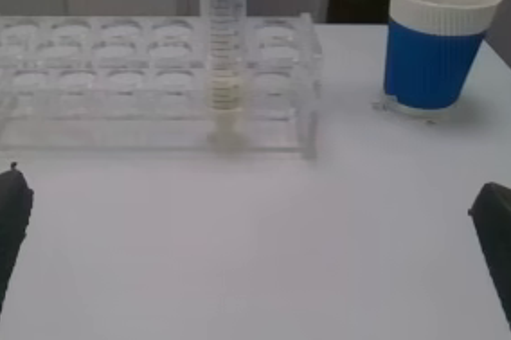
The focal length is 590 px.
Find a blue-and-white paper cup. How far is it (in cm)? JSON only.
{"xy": [420, 74], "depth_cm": 43.4}
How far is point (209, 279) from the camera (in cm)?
32.2
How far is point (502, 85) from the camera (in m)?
0.499
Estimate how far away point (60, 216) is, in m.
0.364
